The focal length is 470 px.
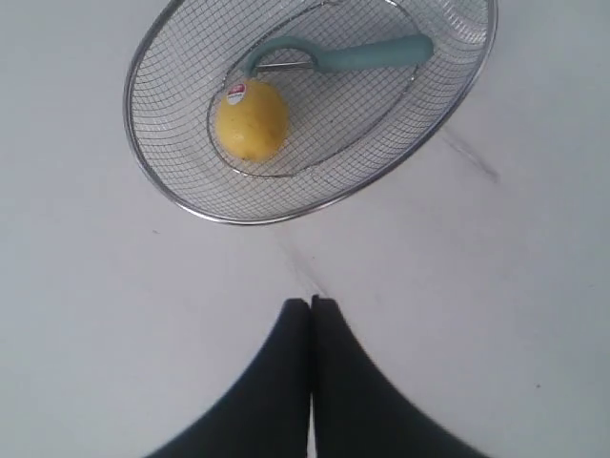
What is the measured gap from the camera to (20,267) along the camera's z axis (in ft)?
1.346

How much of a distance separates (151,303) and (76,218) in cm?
10.2

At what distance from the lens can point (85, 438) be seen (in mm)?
384

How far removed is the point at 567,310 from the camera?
0.387 meters

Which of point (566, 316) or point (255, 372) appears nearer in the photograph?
point (255, 372)

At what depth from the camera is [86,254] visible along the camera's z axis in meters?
0.412

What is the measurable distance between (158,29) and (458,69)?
0.854 ft

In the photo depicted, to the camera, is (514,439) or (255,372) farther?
(514,439)

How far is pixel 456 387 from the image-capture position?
0.381m

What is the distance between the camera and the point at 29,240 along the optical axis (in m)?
0.414

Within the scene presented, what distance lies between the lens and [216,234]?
413mm

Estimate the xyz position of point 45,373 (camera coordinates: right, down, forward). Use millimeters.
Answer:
(-214, 137, 394)

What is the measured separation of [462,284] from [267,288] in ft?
0.541

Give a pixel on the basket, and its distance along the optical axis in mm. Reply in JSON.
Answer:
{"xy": [172, 196], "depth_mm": 367}

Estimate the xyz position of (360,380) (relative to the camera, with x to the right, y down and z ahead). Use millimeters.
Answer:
(10, 29, 79)

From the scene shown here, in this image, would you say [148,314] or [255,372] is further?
[148,314]

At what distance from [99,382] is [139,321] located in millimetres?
57

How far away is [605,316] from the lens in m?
0.384
